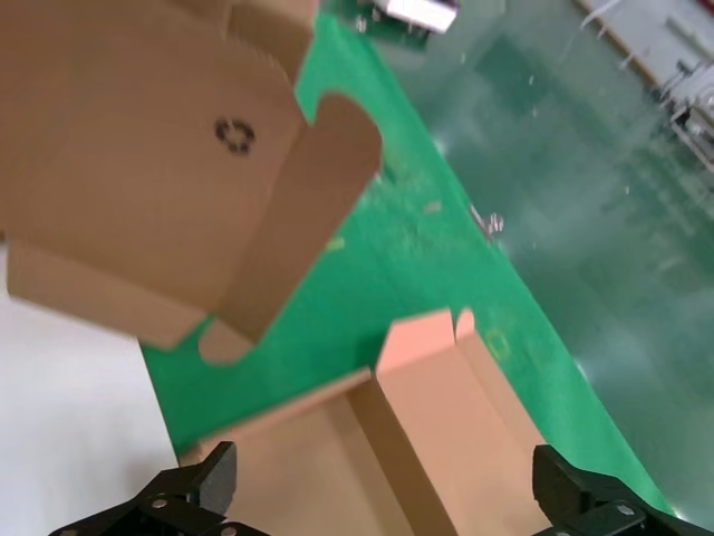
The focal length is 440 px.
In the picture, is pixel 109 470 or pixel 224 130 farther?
pixel 109 470

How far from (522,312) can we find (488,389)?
192 mm

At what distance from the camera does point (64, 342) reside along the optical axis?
334 mm

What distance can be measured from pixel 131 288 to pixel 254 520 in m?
0.21

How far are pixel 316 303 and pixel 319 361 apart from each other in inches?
2.67

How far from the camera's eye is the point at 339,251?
0.55 meters

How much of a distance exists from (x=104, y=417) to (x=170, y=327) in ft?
0.27

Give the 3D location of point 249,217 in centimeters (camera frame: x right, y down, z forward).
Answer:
(-7.7, -3.7, 30.6)

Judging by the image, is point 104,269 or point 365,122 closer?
point 365,122

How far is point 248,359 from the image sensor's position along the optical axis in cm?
41.1

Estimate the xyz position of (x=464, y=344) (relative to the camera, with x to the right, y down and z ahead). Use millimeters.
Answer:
(134, 94, 556)

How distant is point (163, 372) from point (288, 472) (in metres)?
0.14

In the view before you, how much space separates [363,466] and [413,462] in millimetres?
49

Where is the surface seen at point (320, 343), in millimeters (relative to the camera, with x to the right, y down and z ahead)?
(-41, 77, 463)

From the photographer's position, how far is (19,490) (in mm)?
277

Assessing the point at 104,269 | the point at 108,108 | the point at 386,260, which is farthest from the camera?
the point at 386,260

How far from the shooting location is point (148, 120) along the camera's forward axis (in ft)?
0.85

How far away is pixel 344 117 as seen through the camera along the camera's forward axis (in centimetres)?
23.1

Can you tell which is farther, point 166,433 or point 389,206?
point 389,206

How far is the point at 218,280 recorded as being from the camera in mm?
357

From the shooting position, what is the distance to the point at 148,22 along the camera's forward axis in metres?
0.21

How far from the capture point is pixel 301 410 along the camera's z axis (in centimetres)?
41.3

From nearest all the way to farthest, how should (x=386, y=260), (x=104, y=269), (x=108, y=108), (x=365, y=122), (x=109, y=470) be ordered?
1. (x=365, y=122)
2. (x=108, y=108)
3. (x=109, y=470)
4. (x=104, y=269)
5. (x=386, y=260)
